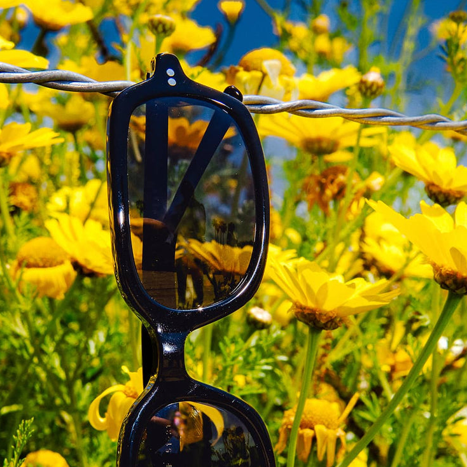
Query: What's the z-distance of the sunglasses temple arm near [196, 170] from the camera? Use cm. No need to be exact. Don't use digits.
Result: Twenty-two centimetres
